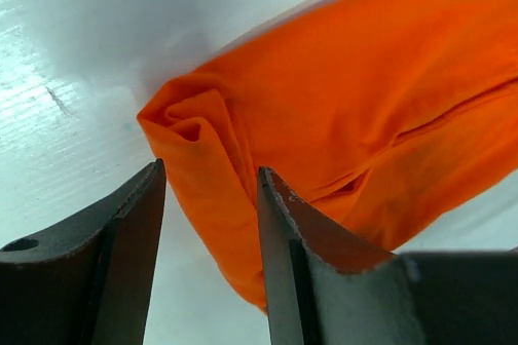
Prompt: For alignment with the orange cloth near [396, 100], what lateral step should the arm take? Roughly is fine.
Response: right 100 mm

Prompt: What forward distance along the tool axis separates the fingertips from the orange cloth? Roughly is fine.
Response: 75 mm

